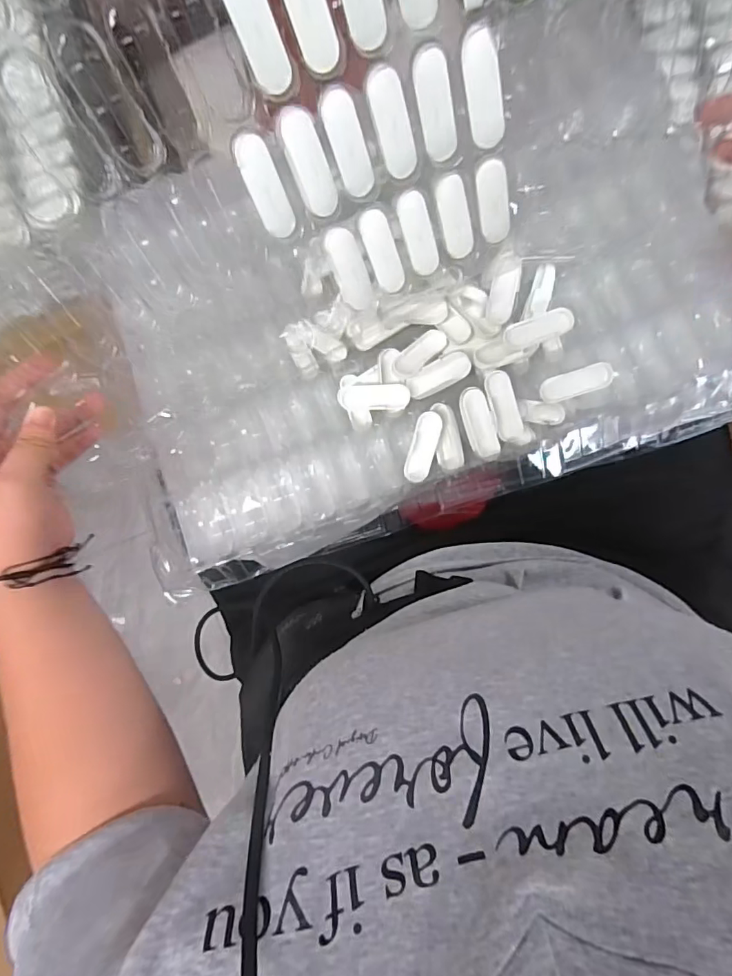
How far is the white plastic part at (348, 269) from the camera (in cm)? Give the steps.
Opposite edges: (335, 227), (363, 310)
True span ~ 6.9 cm
Apparent span = sqrt((363 - 335)**2 + (310 - 227)**2) = 88 px
Focal length ~ 500 px
Distance from the camera = focal length * true span / apparent span = 500 * 6.9 / 88 = 39.2 cm
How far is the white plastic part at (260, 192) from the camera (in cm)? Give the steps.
Opposite edges: (242, 132), (287, 238)
True span ~ 7.8 cm
Apparent span = sqrt((287 - 242)**2 + (238 - 132)**2) = 115 px
Distance from the camera = focal length * true span / apparent span = 500 * 7.8 / 115 = 33.9 cm
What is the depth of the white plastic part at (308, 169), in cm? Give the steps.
Opposite edges: (287, 107), (327, 217)
True span ~ 8.0 cm
Apparent span = sqrt((327 - 287)**2 + (217 - 107)**2) = 117 px
Distance from the camera = focal length * true span / apparent span = 500 * 8.0 / 117 = 34.2 cm
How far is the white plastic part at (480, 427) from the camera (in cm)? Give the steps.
Opposite edges: (468, 388), (489, 458)
True span ~ 6.8 cm
Apparent span = sqrt((489 - 468)**2 + (458 - 388)**2) = 73 px
Distance from the camera = focal length * true span / apparent span = 500 * 6.8 / 73 = 46.6 cm
